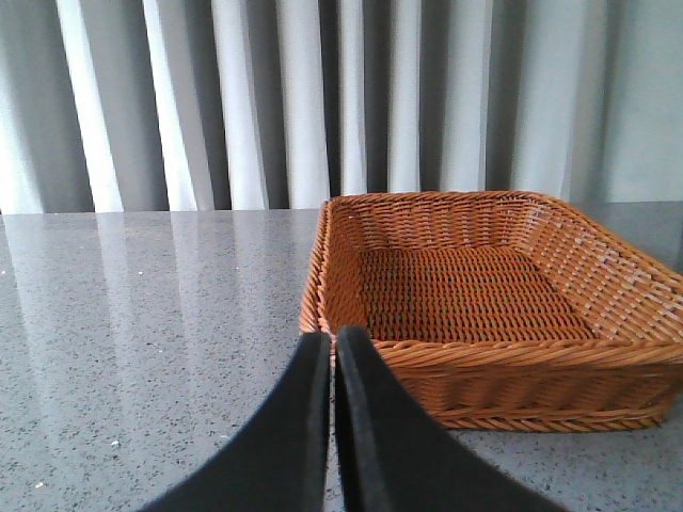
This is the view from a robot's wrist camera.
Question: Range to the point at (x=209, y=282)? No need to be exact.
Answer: It's about 21 inches away.

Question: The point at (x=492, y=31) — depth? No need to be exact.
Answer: The depth is 28 inches.

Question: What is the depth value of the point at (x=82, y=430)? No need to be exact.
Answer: It's about 12 inches away.

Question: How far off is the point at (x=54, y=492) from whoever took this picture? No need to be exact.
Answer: I'd estimate 11 inches.

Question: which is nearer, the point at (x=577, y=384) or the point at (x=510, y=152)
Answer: That would be the point at (x=577, y=384).

